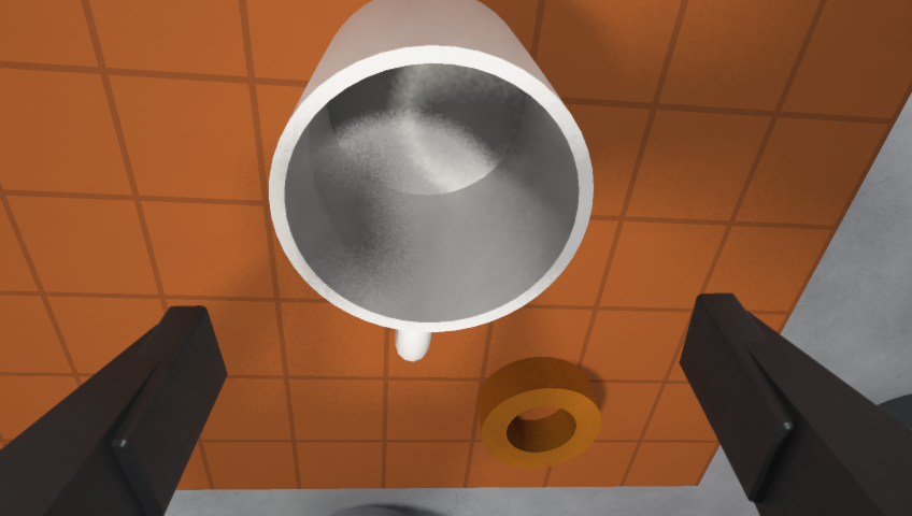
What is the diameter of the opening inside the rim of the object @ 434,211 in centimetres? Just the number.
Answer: 6.6
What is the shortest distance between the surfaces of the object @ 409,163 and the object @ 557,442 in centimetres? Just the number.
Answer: 7.1
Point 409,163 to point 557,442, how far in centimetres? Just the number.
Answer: 15.4
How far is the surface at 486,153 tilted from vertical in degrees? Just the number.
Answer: 90
